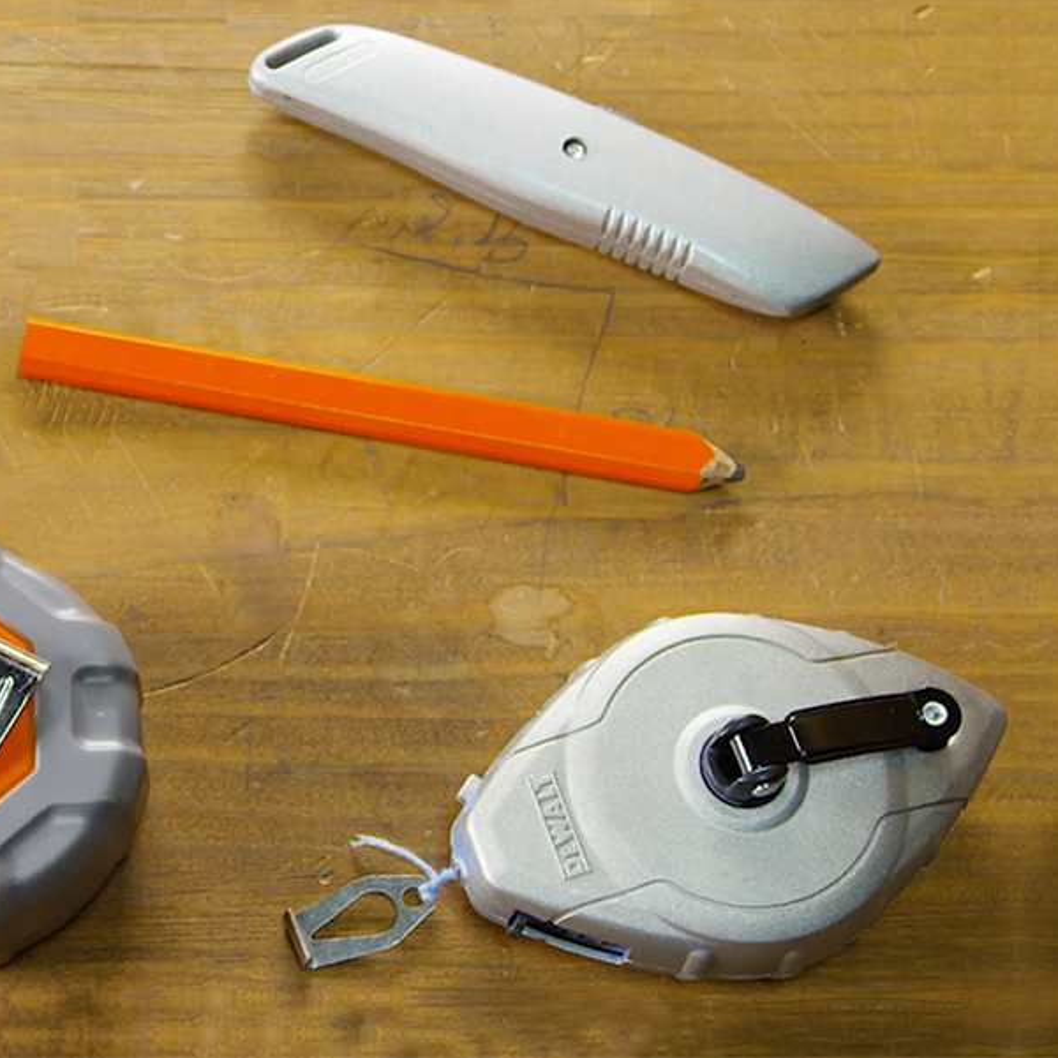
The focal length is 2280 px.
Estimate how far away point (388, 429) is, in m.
0.558
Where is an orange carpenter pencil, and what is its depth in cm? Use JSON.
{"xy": [374, 406], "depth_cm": 55.7}
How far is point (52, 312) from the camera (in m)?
0.572
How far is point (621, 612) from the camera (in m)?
0.552
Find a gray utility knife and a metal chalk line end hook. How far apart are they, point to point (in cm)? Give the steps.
Gray utility knife: pixel (563, 166), depth ~ 57.0 cm
Metal chalk line end hook: pixel (357, 942), depth ~ 52.7 cm
Gap across the image ~ 19.3 cm
Depth gap = 57.0 - 52.7 = 4.3 cm
Total distance = sqrt(gap across the image**2 + depth gap**2) = sqrt(19.3**2 + 4.3**2) = 19.8 cm
